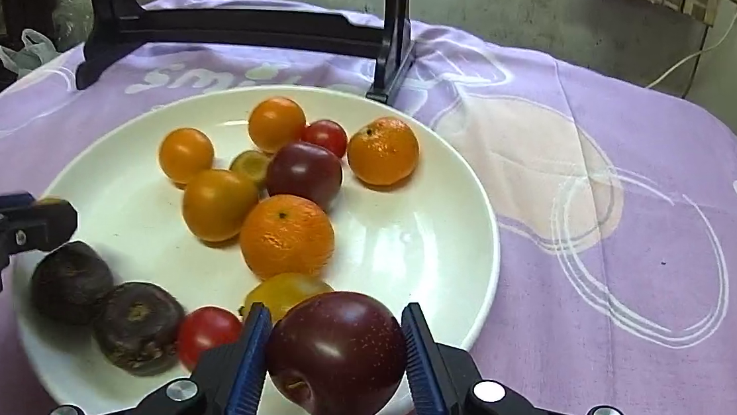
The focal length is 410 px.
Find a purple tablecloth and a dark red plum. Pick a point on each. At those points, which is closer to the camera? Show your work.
Purple tablecloth: at (634, 290), depth ≈ 18.9 cm
Dark red plum: at (337, 356), depth ≈ 9.6 cm
Comparison: 9.6 < 18.9
Answer: dark red plum
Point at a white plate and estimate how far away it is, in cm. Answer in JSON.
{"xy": [435, 224], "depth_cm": 22.2}
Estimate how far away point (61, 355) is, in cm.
14.1
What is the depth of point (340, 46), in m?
0.350
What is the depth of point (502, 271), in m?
0.207
